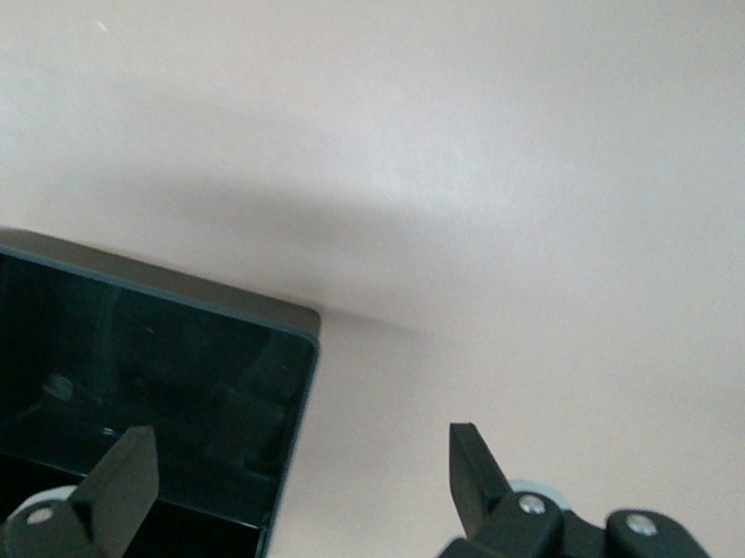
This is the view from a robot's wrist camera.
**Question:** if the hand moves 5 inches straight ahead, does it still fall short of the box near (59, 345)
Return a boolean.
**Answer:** True

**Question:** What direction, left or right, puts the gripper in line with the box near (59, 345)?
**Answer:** left

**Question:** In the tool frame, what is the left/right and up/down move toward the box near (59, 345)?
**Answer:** Left by 9.8 inches, down by 2.6 inches

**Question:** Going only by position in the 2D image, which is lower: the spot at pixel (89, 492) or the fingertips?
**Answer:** The spot at pixel (89, 492)

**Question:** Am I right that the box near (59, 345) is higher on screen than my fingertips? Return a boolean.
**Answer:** True

